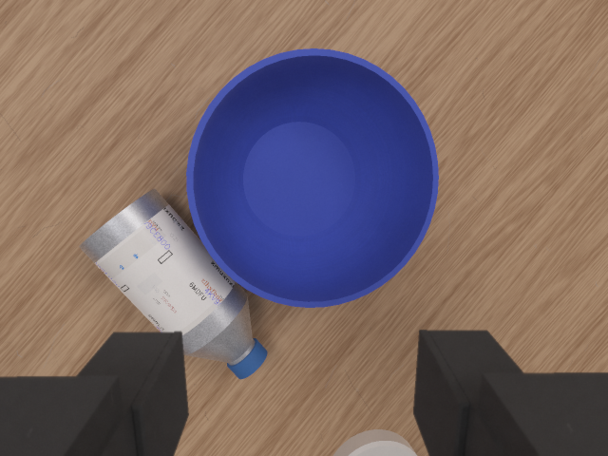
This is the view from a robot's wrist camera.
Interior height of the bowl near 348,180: 7.1 centimeters
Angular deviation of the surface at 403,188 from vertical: 22 degrees
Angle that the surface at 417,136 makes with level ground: 87 degrees
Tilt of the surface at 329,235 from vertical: 51 degrees
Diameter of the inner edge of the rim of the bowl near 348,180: 16.2 centimeters
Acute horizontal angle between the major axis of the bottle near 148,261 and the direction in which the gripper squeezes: 52 degrees
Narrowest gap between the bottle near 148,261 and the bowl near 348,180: 1.0 centimeters
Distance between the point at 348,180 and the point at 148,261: 17.1 centimeters
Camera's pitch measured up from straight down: 13 degrees
